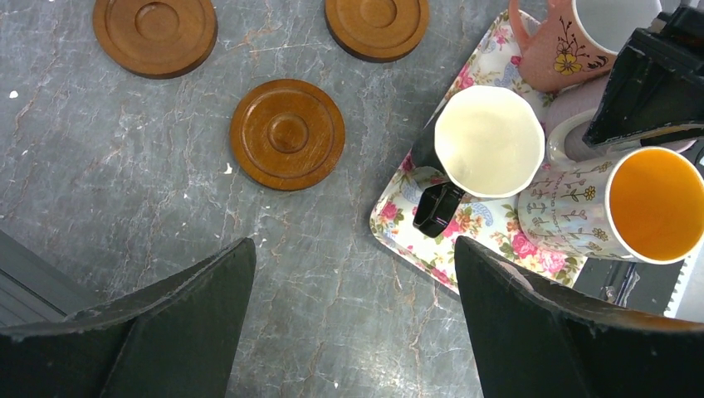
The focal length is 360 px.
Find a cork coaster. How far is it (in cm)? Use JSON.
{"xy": [377, 28], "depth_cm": 36.9}
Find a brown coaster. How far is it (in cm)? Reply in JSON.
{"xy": [286, 128], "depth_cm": 34.9}
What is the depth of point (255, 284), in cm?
33.6
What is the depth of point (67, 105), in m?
0.331
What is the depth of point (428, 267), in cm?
35.1
